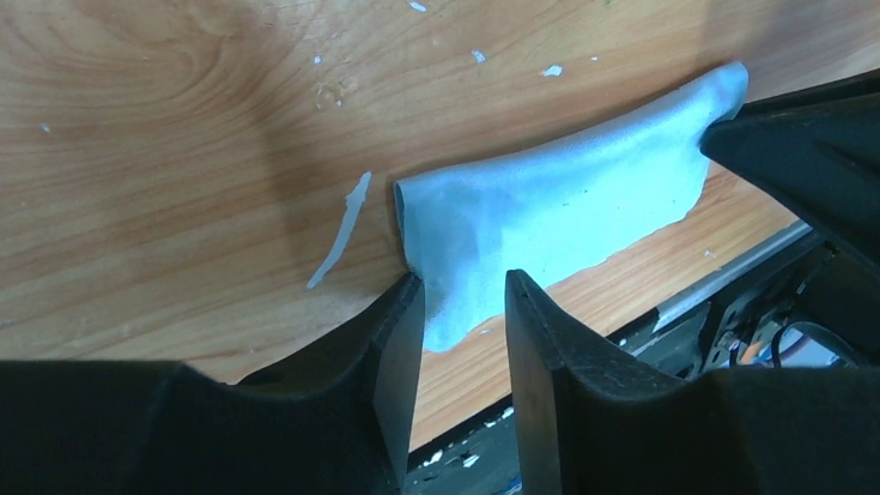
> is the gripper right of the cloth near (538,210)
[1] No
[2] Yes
1
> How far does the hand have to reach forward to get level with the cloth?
1.0 in
